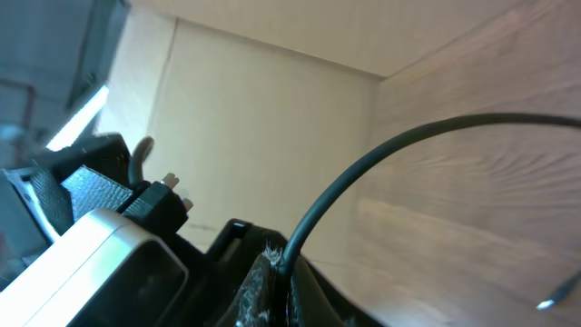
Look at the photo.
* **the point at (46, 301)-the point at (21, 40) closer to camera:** The point at (46, 301).
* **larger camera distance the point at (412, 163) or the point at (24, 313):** The point at (412, 163).
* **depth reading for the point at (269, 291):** 6.9 cm.
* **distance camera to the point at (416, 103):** 70.8 cm.
